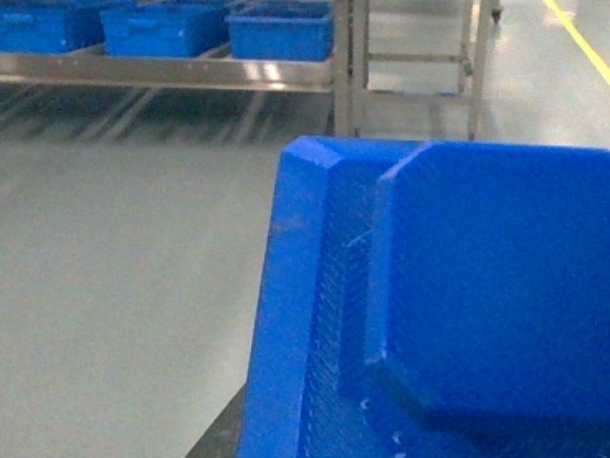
The camera depth at the surface at (572, 189) is 6.3 centimeters.
The actual distance between the surface at (313, 214) and the surface at (571, 179) is close to 2.6 centimeters.
The surface at (572, 189) lies at a distance from the surface at (584, 275) of about 0.9 centimeters.
